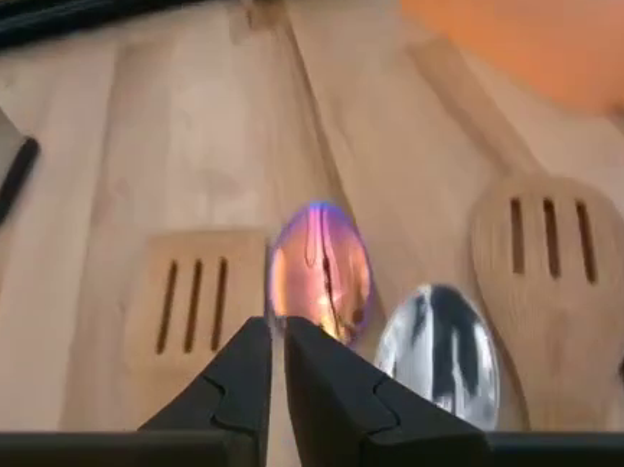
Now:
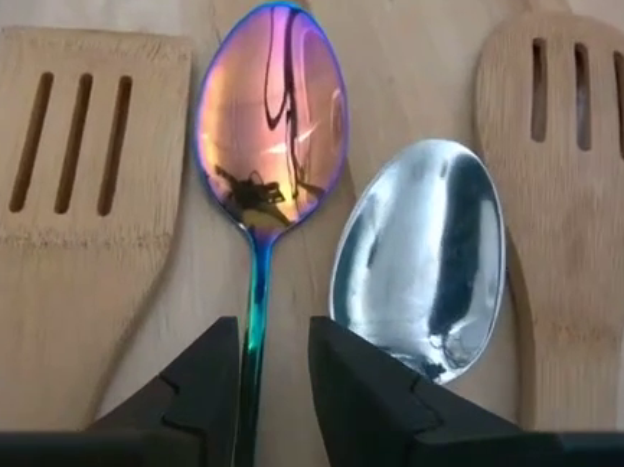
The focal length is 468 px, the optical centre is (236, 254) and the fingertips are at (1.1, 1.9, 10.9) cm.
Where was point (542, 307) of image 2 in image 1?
[534, 401]
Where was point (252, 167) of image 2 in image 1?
[309, 312]
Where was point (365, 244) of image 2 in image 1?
[389, 360]
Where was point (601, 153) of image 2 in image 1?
[570, 279]
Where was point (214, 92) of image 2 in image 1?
[278, 267]
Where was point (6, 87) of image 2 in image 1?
[149, 274]
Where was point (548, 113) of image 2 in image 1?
[525, 252]
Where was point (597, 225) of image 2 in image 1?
[572, 334]
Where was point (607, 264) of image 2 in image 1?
[584, 363]
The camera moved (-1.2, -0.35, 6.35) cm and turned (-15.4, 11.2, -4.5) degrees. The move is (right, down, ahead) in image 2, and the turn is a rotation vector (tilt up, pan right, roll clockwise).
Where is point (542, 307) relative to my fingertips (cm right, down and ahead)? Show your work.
In image 1: (534, 401)
Lens distortion: small
Corrected for the turn = (534, 401) rotated by (15.4, -11.2, 4.5) degrees = (402, 280)
Shift in x = 402 - 542 = -140 px
Pixels from centre = 402 - 236 = 166 px
Depth = (focal length * move right - pixels from centre * move ahead) / shift = (468 * (-1.2) - 166 * 6.35) / (-140) = (-561.6 - 1054.1) / (-140) = -1615.7 / (-140) = 11.5 cm
Right of the camera = (x - centre x) * depth / focal length = (542 - 236) * 11.5 / 468 = 7.5 cm
Down from the camera = (y - centre y) * depth / focal length = (307 - 254) * 11.5 / 468 = 1.3 cm
From the fingertips = (right, down, depth) - fingertips = (7.5, 1.3, 11.5) - (1.1, 1.9, 10.9) = (6.4, -0.6, 0.6) cm
Would the fingertips close on that exact spot? no
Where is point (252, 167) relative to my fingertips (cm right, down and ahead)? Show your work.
In image 1: (309, 312)
Lens distortion: small
Corrected for the turn = (309, 312) rotated by (15.4, -11.2, 4.5) degrees = (217, 187)
Shift in x = 217 - 252 = -35 px
Pixels from centre = 217 - 236 = -19 px
Depth = (focal length * move right - pixels from centre * move ahead) / shift = (468 * (-1.2) - (-19) * 6.35) / (-35) = (-561.6 - (-120.65)) / (-35) = -440.95 / (-35) = 12.6 cm
Right of the camera = (x - centre x) * depth / focal length = (252 - 236) * 12.6 / 468 = 0.4 cm
Down from the camera = (y - centre y) * depth / focal length = (167 - 254) * 12.6 / 468 = -2.3 cm
From the fingertips = (right, down, depth) - fingertips = (0.4, -2.3, 12.6) - (1.1, 1.9, 10.9) = (-0.7, -4.2, 1.7) cm
Would the fingertips close on that exact spot? no
